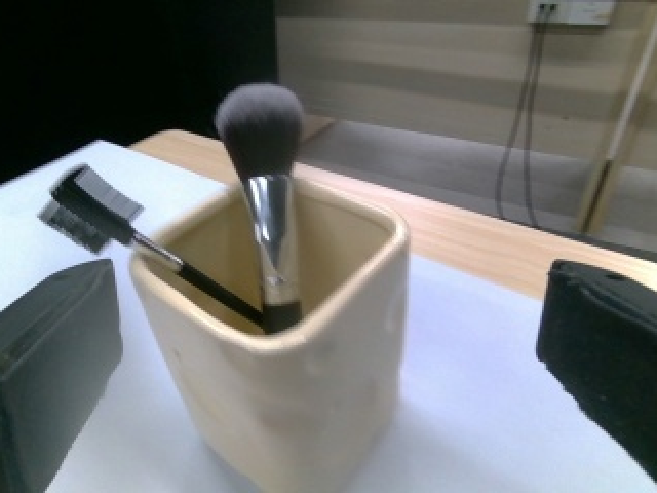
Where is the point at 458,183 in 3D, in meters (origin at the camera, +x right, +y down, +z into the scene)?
(0.431, -0.209, 1.531)

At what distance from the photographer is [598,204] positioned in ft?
4.354

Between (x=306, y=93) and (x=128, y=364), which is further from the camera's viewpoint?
(x=306, y=93)

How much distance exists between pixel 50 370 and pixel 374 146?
1.616 metres

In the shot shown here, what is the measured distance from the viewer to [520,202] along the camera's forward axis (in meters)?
1.454

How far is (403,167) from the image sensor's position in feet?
5.279

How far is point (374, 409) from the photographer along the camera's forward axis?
0.607ft

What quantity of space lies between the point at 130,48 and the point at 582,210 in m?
1.281

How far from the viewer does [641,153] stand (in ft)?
3.924

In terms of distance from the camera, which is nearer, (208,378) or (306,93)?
(208,378)

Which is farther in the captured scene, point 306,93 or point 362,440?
point 306,93

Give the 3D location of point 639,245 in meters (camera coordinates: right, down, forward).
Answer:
(0.887, -0.003, 1.354)

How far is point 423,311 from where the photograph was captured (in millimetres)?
273

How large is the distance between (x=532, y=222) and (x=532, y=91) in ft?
1.337

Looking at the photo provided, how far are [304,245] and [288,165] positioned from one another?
0.137ft

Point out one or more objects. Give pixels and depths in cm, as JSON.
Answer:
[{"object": "cup", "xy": [286, 339], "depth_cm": 12.0}, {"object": "small comb-headed brush", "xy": [93, 210], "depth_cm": 13.8}, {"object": "powder brush", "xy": [261, 124], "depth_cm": 17.0}]

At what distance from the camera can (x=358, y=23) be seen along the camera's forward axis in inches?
54.39

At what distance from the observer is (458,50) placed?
4.172ft
